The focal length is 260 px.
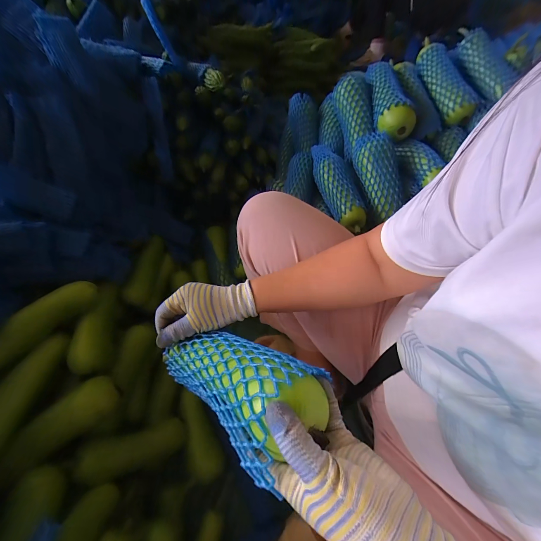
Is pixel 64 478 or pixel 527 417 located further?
pixel 64 478

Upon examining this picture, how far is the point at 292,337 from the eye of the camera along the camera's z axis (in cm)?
52.3

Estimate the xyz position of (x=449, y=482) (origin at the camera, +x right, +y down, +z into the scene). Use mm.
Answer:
(185, 220, 266)

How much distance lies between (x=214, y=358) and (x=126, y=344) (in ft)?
1.092

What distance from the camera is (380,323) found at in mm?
384

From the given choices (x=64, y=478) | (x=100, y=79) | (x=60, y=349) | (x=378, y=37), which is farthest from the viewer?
(x=378, y=37)

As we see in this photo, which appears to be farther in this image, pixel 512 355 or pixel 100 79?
pixel 100 79

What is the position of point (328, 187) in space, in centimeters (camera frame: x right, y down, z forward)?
(13.2, -18.8, 58.0)

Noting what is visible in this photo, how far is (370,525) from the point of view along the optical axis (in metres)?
0.158

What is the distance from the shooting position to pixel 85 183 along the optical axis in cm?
53.5

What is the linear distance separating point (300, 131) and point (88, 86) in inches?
19.37

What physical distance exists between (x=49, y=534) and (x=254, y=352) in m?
0.298

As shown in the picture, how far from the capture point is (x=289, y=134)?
0.748 meters

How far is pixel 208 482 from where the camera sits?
1.563 ft

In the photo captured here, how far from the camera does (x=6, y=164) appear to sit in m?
0.443

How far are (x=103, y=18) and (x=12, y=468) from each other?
39.71 inches

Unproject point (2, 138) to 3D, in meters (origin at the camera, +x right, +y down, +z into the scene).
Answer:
(-0.461, -0.227, 0.442)

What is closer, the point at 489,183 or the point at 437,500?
the point at 489,183

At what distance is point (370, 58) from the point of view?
150.1cm

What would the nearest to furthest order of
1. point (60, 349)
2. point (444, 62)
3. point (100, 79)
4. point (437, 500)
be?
point (437, 500)
point (60, 349)
point (100, 79)
point (444, 62)

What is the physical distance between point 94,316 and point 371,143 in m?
0.665

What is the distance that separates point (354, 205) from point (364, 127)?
0.217 m

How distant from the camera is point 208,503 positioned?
46.4 cm
